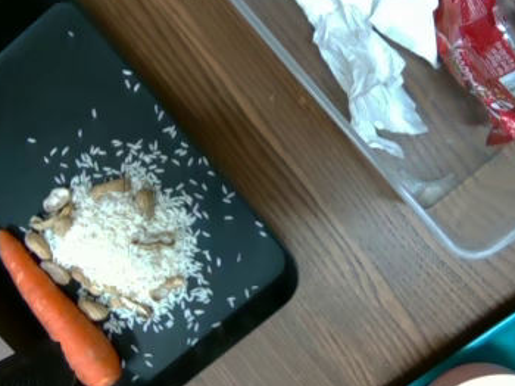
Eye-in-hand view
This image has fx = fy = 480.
Input: If the carrot shifted slightly left in the frame, would the horizontal distance between the carrot and the red wrapper shrink?
Output: No.
Input: To slide the red wrapper toward the carrot, which way should I push it, right or left, from the camera's view?
Output: Left.
Input: Is the pixel column number of the black tray located at (x=9, y=80) higher than that of the image's centre column?
Output: No.
Input: To centre the black tray located at (x=9, y=80) in a zoomed-in view, which direction should the image itself be dragged, left or right?
Output: Right.
Input: Which is nearer to bumping into the top border of the picture: the carrot or the red wrapper?
Output: The red wrapper.
